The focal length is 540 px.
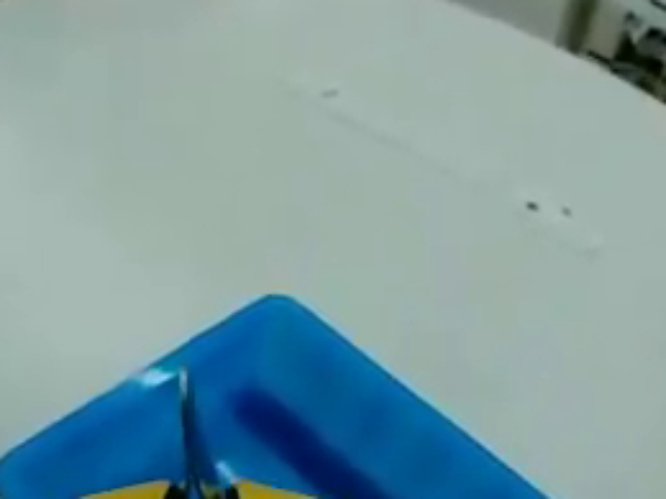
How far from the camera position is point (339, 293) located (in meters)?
0.285

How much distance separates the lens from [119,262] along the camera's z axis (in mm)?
265

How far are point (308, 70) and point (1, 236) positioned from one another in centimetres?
33.9

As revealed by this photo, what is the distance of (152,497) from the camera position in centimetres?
8.7

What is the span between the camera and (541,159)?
462 millimetres

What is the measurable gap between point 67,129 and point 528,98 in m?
0.487

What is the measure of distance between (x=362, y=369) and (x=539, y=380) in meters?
0.134

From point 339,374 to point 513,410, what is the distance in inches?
4.42

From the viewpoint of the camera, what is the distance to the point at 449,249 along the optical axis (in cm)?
33.4

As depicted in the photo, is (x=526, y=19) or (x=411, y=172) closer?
(x=411, y=172)

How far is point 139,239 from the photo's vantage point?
28.1 centimetres

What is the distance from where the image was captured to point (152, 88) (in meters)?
0.421

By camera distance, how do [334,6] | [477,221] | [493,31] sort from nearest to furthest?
[477,221], [334,6], [493,31]

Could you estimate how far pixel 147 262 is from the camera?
0.270 metres

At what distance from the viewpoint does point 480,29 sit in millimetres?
785

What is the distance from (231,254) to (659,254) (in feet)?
1.128

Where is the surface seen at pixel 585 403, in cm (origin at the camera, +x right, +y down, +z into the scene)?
(13.9, 8.1, 26.1)

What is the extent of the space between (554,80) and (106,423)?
0.688 m

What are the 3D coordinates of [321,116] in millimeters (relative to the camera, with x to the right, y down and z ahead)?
(-7, -108, 434)

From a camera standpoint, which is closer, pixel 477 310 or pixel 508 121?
pixel 477 310

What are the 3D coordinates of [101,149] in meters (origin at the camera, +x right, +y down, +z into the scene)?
(-0.155, -0.068, 0.338)

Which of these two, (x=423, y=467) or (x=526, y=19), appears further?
(x=526, y=19)

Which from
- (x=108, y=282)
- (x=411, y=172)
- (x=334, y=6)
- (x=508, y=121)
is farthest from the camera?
(x=334, y=6)
